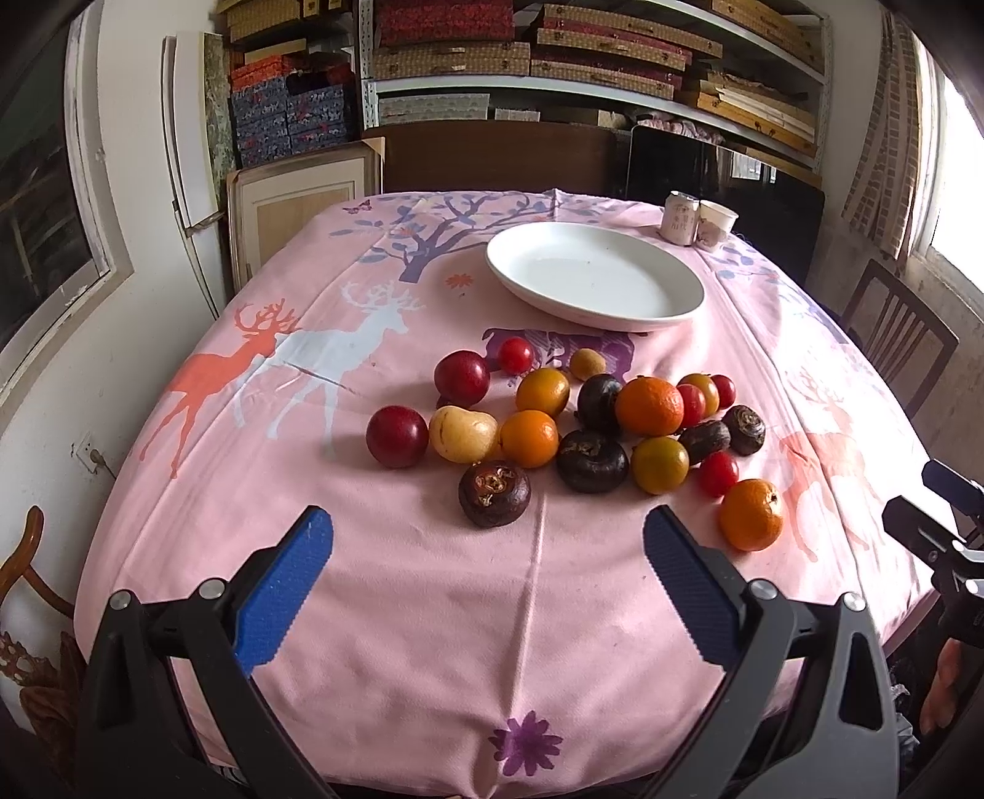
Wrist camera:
Moving from the orange at 749,517 to the red fruit at 398,431, does the horizontal pixel coordinate increase?
Answer:
No
If the orange at 749,517 and the dark brown fruit at 493,492 were accidentally swapped, on which side of the orange at 749,517 would the dark brown fruit at 493,492 then be, right or left?
Answer:
Right
